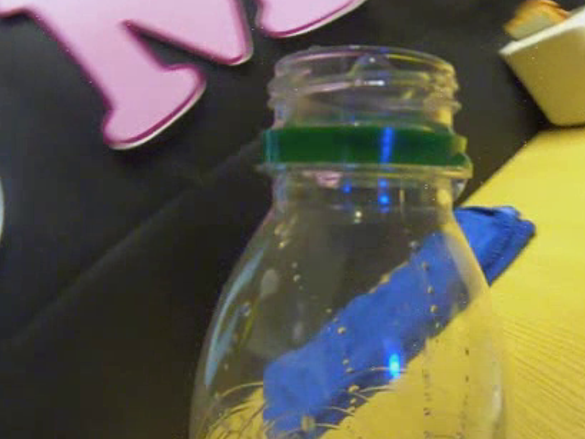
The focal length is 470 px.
Query: distance camera the spot at pixel (351, 62)
Round it.
Result: 3 inches
Query: depth from camera for the spot at pixel (10, 35)
Round it.
Result: 16 inches
Query: distance from camera to the spot at pixel (46, 265)? Round it.
Result: 17 inches
Query: How far does the camera sit from the spot at pixel (501, 289)? Round it.
Result: 15 inches
Query: Find out if the spot at pixel (202, 248) is farther than 9.9 inches from the camera
Result: yep
Query: Can you tell how far the spot at pixel (392, 202) is from the camera? Round it.
Result: 3 inches
Query: So how far is the spot at pixel (392, 202) from the spot at pixel (10, 35)? Round it.
Result: 21 inches
